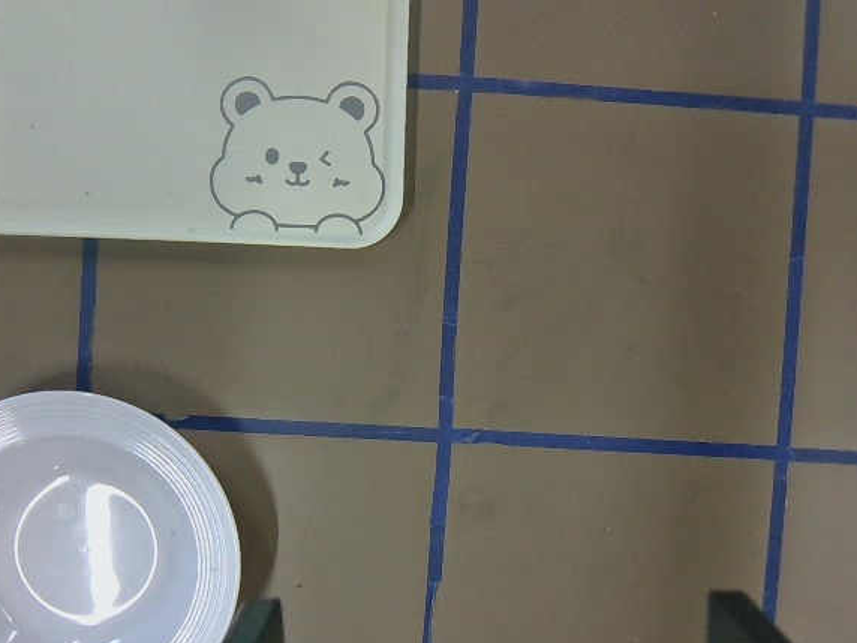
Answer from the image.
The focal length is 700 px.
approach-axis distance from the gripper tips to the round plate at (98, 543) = 30.1 cm
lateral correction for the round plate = left
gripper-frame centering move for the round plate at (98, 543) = left: 24.4 cm; down: 10.1 cm
